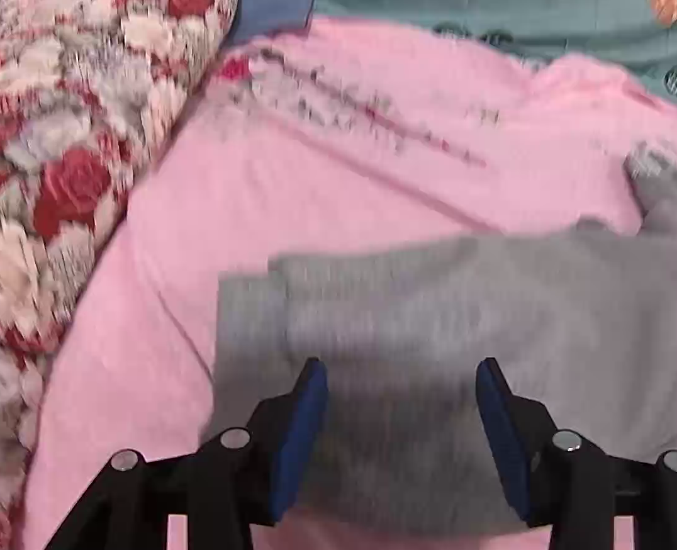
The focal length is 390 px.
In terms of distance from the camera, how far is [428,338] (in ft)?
0.58

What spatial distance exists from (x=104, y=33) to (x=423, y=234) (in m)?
0.36

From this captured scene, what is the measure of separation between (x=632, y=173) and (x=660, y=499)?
0.48m

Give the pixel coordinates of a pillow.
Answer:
(22, 182)

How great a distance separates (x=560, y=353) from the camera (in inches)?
6.92

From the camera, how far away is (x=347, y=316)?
18.6 cm

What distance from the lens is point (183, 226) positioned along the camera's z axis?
11.27 inches

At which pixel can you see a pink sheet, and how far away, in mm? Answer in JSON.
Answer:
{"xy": [336, 170], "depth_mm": 338}

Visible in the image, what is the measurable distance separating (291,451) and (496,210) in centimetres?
29.5

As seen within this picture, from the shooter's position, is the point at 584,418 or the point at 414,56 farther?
the point at 414,56

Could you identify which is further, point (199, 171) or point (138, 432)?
point (199, 171)

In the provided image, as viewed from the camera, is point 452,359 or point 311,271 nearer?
point 452,359

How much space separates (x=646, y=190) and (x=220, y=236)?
0.46 meters

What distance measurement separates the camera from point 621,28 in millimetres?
461

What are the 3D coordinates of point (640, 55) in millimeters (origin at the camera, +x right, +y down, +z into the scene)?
(587, -452, 507)

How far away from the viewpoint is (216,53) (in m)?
0.43

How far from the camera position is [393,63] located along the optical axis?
18.59 inches

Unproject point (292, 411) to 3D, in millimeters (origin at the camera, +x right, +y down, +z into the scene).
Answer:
(-12, 34, 93)

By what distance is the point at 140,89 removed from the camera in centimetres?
28.3
